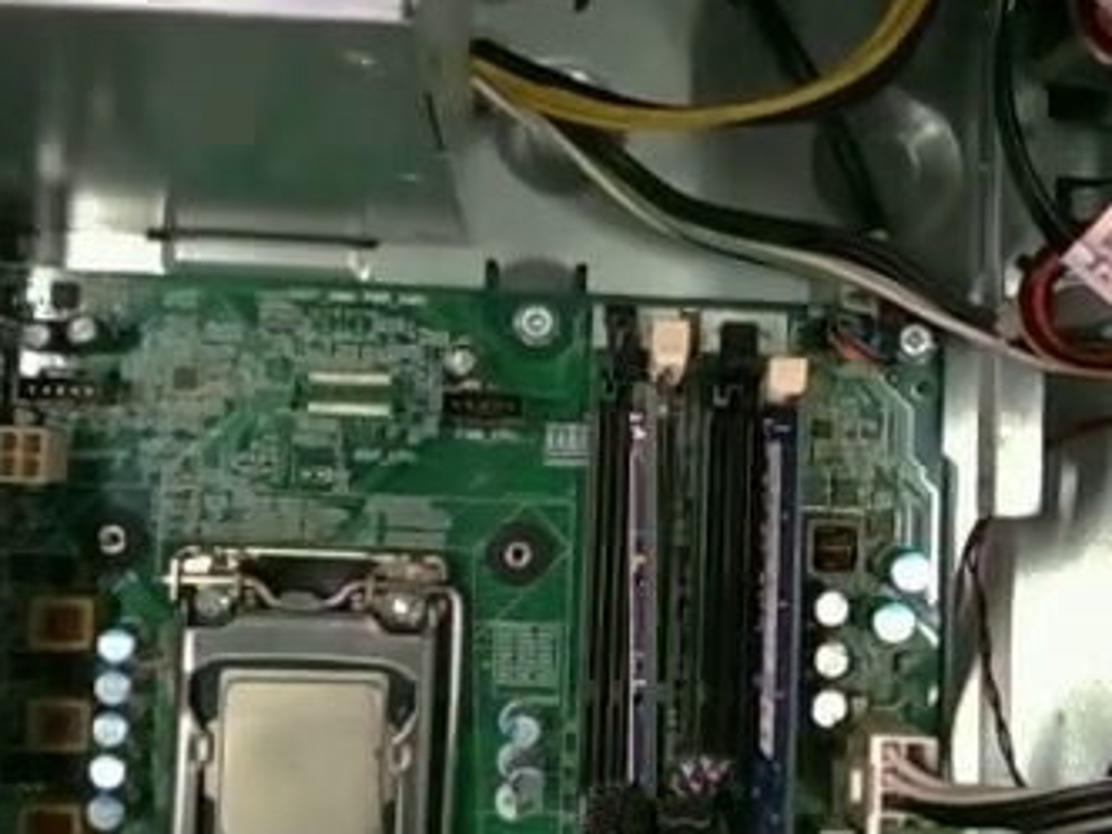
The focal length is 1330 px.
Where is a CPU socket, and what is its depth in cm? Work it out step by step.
Location: (319, 654)
Opposite edges: (179, 732), (433, 742)
Span in the image = sqrt((433 - 179)^2 + (742 - 732)^2) = 254 px
Actual span: about 4.6 cm
Depth = focal length * actual span / span in the image = 1330 * 4.6 / 254 = 24.1 cm
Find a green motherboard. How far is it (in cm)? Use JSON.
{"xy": [155, 631], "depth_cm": 24.3}
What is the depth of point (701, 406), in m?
0.24
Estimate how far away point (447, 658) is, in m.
0.24
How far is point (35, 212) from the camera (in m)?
0.24
